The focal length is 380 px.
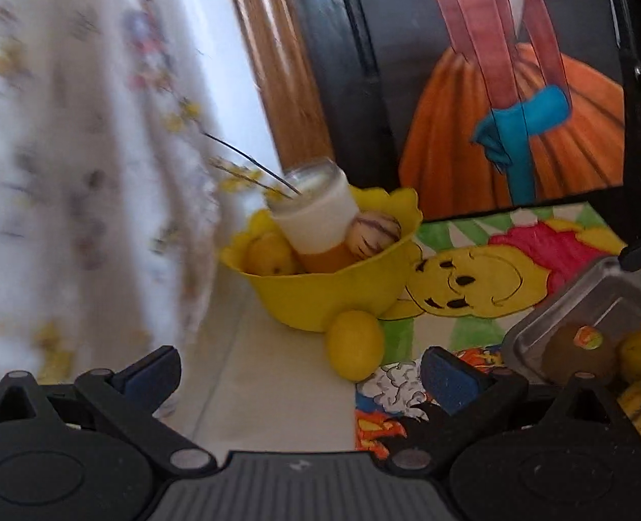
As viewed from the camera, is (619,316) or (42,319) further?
(619,316)

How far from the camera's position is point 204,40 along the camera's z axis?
425mm

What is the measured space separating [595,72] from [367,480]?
918 mm

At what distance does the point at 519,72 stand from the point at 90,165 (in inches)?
29.39

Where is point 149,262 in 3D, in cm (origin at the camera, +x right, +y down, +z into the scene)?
(-12.3, 0.1, 25.3)

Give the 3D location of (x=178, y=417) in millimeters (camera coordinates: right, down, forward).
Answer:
(-121, 136, 288)

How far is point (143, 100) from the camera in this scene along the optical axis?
0.264 m

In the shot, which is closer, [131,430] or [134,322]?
[131,430]

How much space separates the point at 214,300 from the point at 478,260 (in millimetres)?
321

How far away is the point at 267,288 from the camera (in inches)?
13.88

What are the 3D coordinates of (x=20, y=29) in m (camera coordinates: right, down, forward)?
(-0.145, -0.114, 0.113)

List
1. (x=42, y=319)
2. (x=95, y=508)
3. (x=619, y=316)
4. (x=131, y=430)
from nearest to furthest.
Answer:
(x=95, y=508)
(x=131, y=430)
(x=42, y=319)
(x=619, y=316)

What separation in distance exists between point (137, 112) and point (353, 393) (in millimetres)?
295

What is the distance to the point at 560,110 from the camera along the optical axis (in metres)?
0.636

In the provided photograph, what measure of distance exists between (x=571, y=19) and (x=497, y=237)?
55.6 cm

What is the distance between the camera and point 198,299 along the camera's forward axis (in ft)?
1.022

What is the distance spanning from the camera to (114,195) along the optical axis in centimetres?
23.5

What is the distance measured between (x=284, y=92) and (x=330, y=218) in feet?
0.715

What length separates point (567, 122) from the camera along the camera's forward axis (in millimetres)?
648

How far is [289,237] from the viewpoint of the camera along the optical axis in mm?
363

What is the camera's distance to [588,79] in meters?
0.596

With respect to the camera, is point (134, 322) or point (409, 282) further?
point (409, 282)

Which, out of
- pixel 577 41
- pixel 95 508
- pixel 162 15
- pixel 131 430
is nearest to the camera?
pixel 95 508
